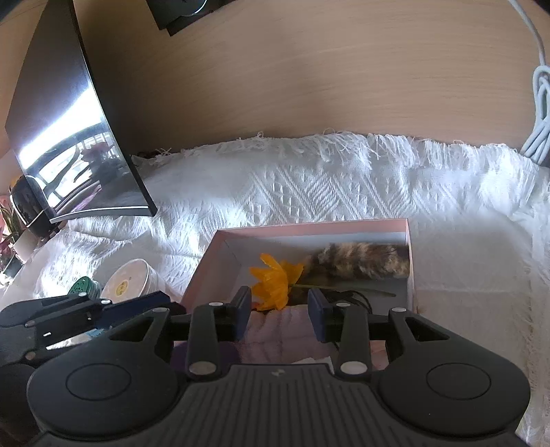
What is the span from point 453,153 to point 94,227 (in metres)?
0.674

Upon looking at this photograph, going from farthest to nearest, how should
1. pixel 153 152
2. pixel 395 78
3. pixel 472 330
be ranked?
pixel 153 152 → pixel 395 78 → pixel 472 330

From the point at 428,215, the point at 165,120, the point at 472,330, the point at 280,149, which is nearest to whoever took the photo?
the point at 472,330

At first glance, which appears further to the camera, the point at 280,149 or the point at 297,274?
the point at 280,149

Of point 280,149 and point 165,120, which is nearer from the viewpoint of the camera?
point 280,149

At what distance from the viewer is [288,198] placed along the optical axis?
1.013 ft

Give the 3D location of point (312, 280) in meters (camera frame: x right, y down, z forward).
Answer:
(0.033, 0.045, 0.228)

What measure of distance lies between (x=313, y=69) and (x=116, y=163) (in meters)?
0.275

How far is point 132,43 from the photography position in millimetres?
281

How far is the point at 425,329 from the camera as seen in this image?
71 millimetres

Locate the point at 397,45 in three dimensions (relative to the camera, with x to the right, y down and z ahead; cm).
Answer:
(12.3, -19.0, 19.0)

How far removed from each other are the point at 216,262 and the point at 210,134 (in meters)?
0.221

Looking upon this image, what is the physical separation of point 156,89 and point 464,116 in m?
0.438

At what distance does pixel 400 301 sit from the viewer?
0.225 m

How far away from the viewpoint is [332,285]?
0.226 m

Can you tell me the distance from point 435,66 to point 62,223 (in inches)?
43.14

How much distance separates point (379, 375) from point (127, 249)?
1.446 ft

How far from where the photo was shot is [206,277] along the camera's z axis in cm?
24.7

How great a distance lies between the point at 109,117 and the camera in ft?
0.789

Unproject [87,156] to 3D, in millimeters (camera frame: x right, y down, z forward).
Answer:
(-297, -116, 309)

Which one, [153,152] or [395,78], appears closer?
[395,78]

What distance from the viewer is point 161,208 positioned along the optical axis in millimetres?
405

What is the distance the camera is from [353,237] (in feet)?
0.719
